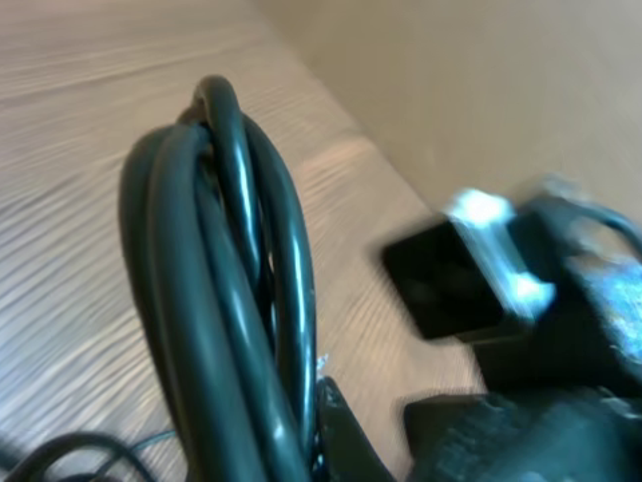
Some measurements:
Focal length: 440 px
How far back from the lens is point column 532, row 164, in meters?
Roughly 0.669 m from the viewpoint.

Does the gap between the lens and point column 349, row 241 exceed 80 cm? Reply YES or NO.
NO

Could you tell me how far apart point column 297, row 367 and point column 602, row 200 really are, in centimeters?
Somewhere around 72.2 cm.

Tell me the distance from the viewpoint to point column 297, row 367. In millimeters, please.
It's roughly 69 mm from the lens.

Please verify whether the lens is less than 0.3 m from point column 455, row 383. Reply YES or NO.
NO

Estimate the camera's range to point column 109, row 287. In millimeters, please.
Its depth is about 344 mm.

